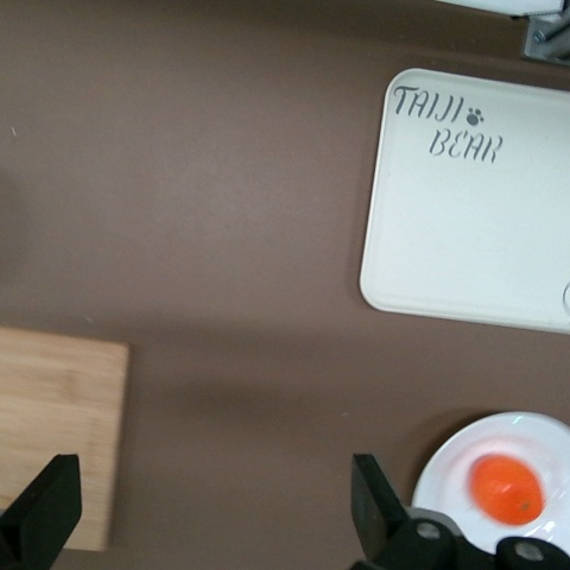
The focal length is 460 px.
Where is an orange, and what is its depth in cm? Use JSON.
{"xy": [504, 492], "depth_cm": 51.5}
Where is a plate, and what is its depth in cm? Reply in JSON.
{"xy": [567, 451], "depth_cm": 54.4}
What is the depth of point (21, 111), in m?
0.48
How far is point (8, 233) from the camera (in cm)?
49.0
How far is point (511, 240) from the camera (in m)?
0.53
